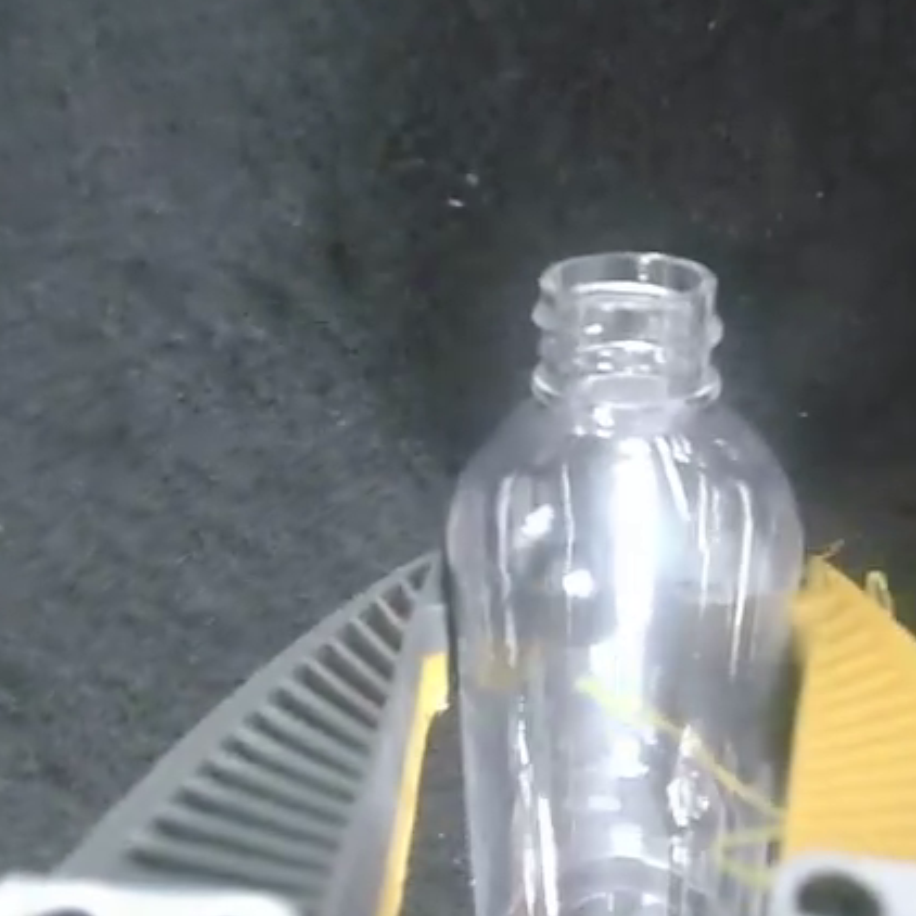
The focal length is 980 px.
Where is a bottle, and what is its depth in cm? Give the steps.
Pixel: (626, 537)
Opposite edges: (452, 612), (786, 612)
Span in the image = 786 - 452 = 334 px
Physical span ≈ 4.0 cm
Depth = focal length * physical span / span in the image = 980 * 4.0 / 334 = 11.7 cm
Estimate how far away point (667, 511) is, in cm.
11.0
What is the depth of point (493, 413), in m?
0.14
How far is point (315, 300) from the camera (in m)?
0.13
